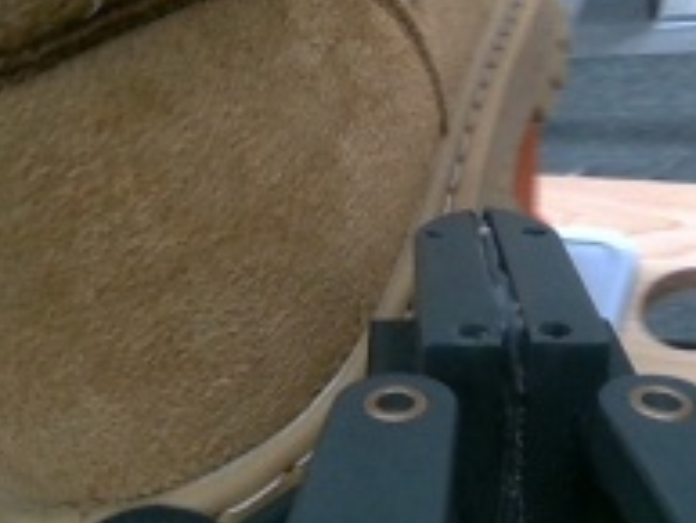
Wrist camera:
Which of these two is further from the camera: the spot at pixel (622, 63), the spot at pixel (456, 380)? The spot at pixel (622, 63)
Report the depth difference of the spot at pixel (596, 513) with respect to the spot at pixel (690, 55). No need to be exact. About -1405 millimetres
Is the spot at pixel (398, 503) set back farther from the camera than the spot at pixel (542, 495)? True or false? False
